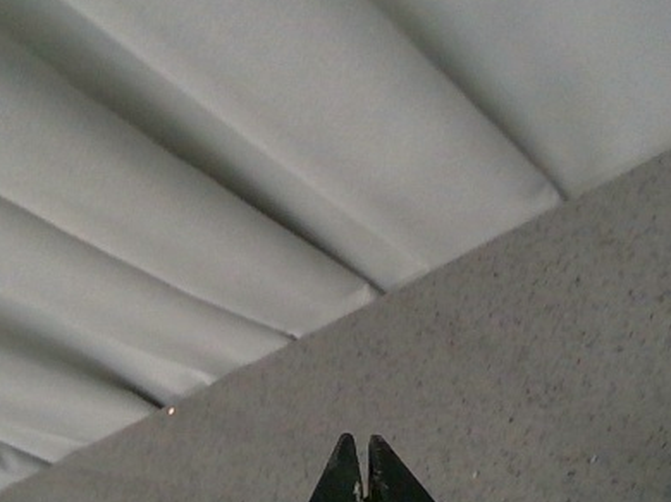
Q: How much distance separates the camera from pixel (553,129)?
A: 0.403 meters
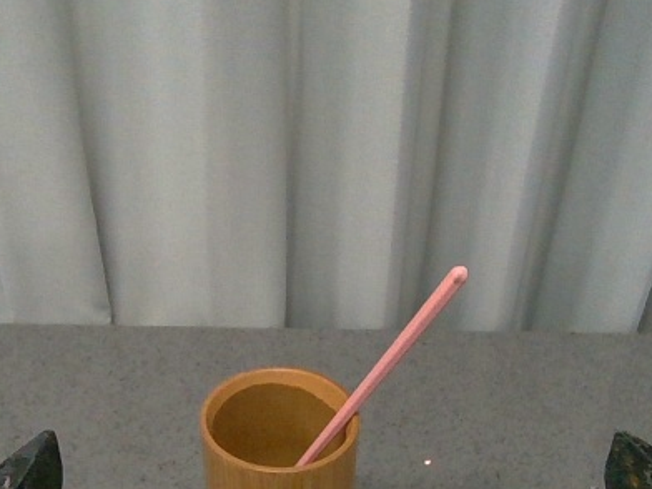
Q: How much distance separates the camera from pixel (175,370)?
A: 0.572 meters
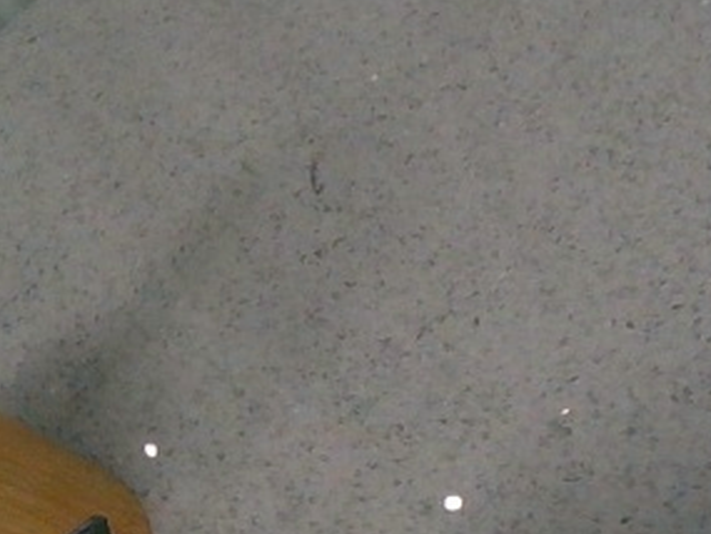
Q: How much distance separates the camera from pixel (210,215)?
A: 0.415 meters
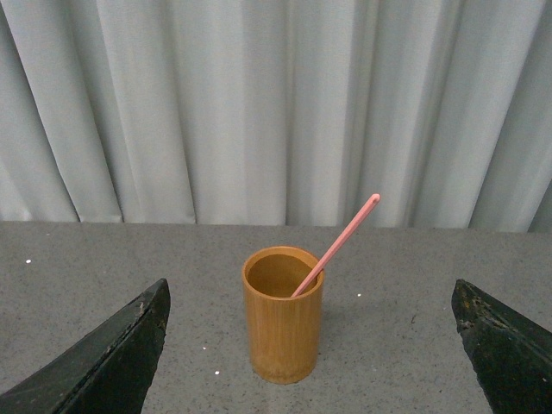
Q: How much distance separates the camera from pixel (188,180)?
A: 0.622 meters
